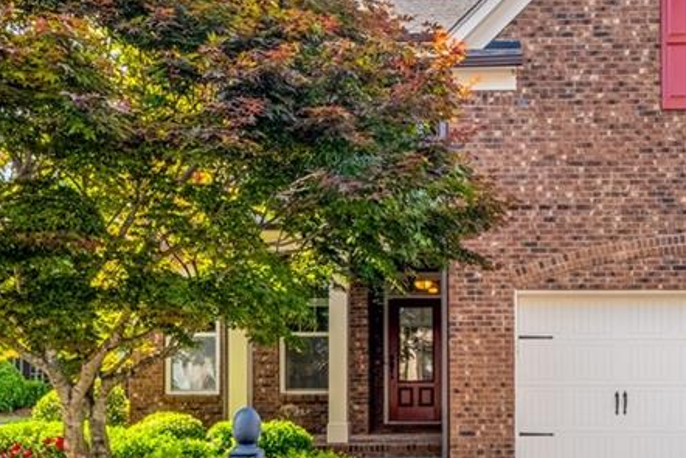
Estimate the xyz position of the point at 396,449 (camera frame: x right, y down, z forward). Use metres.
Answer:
(0.81, 3.16, 10.09)

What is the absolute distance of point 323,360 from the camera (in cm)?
1091

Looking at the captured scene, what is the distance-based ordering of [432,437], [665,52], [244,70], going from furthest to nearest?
[432,437] > [665,52] > [244,70]

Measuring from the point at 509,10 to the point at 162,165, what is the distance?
4.80m

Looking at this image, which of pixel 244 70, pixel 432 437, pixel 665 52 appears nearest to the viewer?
pixel 244 70

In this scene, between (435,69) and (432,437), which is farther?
(432,437)

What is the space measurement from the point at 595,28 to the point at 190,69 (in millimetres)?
5091

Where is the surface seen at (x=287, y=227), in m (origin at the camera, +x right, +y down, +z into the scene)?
(-0.40, -0.01, 5.75)

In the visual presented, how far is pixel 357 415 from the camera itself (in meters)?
10.5

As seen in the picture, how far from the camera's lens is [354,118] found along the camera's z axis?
17.2 ft

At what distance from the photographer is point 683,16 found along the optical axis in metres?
7.79

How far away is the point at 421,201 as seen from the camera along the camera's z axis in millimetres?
5395

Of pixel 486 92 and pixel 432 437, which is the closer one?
pixel 486 92

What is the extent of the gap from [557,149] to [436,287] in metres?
3.37

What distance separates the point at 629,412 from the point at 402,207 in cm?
458

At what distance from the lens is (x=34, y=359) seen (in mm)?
6823

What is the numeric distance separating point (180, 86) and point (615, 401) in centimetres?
594

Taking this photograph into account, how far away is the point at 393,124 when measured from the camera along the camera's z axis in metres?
5.46

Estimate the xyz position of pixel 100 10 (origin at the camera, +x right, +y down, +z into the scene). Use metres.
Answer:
(-1.63, -1.50, 5.27)

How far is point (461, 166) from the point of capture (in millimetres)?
5881

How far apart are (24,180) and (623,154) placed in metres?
6.06

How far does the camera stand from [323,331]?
35.9 ft

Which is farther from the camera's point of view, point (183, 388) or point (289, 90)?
point (183, 388)
